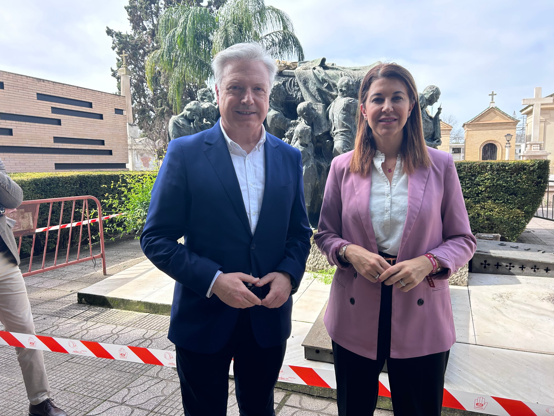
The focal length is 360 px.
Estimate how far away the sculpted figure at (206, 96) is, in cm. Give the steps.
Endpoints: (197, 95), (213, 95)
Real size: about 28.9 cm
Size in the image = 213 - 197 = 16 px
Depth = focal length * real size / size in the image = 360 * 28.9 / 16 = 650.2 cm
